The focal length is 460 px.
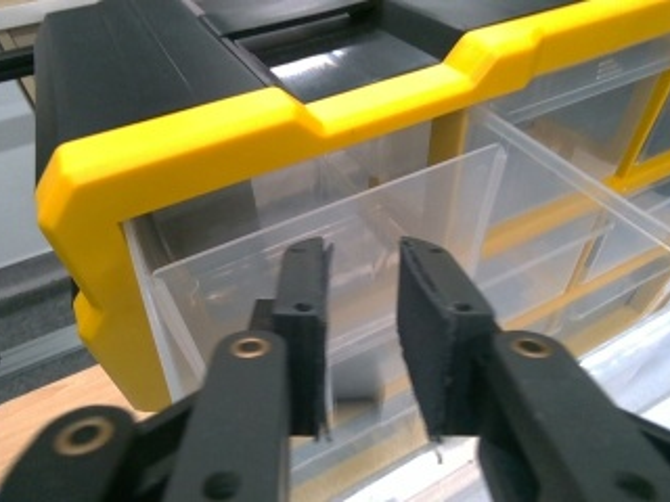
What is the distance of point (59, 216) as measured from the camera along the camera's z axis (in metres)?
0.105

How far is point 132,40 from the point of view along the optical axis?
0.162 metres

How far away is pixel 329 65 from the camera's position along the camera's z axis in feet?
0.507

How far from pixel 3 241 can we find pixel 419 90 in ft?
4.798

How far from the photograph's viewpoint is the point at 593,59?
0.558ft

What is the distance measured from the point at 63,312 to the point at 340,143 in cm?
140.6

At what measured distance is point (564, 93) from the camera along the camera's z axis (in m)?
0.169

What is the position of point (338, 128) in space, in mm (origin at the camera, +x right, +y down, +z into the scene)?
(1, -35, 130)

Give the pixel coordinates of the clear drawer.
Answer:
(413, 197)

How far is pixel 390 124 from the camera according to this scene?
0.138m

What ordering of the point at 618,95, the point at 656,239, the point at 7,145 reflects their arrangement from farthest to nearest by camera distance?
1. the point at 7,145
2. the point at 618,95
3. the point at 656,239

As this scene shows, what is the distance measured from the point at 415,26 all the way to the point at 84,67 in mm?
115

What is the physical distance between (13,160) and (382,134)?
1299mm

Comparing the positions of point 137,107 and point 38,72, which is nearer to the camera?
point 137,107

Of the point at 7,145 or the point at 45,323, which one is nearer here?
the point at 7,145

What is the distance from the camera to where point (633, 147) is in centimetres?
23.8

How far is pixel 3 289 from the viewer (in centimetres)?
130.5

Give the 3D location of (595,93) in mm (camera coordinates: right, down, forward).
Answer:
(99, -60, 177)
